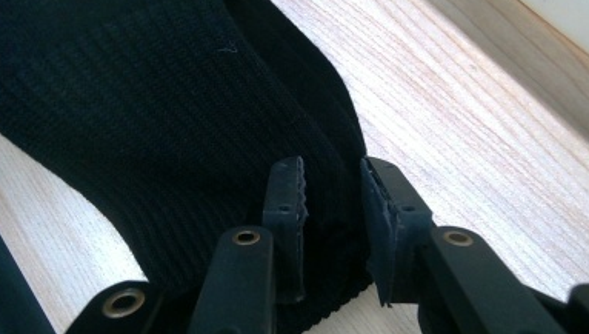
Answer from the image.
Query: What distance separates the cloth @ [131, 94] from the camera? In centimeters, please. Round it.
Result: 9cm
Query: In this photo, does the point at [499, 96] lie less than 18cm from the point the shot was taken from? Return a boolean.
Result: True
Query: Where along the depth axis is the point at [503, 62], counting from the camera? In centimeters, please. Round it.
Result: 12cm
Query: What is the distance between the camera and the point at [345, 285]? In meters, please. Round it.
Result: 0.10m
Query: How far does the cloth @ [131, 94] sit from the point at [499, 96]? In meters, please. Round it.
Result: 0.12m
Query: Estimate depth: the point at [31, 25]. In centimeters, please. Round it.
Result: 8cm
